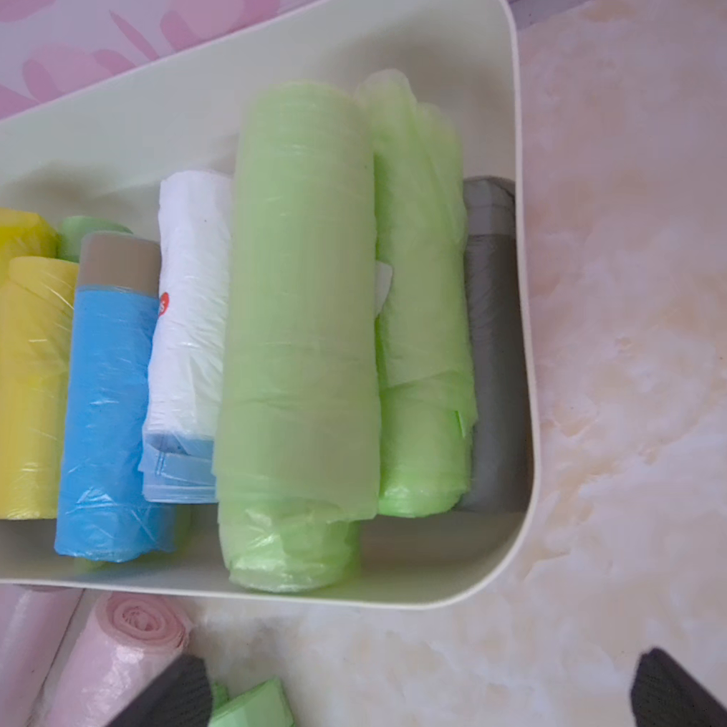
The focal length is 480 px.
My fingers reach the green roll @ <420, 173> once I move 0.2 centimetres right, 8.0 centimetres up and 14.4 centimetres forward.
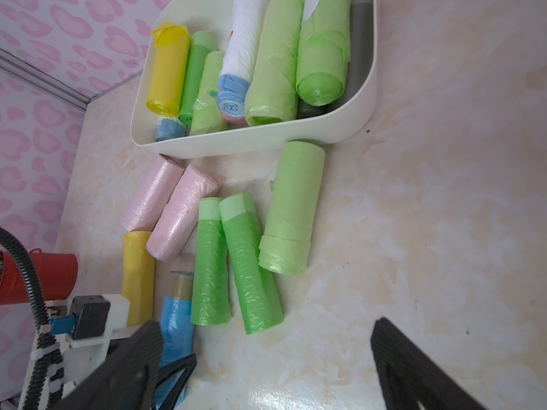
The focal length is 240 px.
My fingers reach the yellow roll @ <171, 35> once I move 14.7 centimetres left, 13.3 centimetres up and 38.0 centimetres forward.
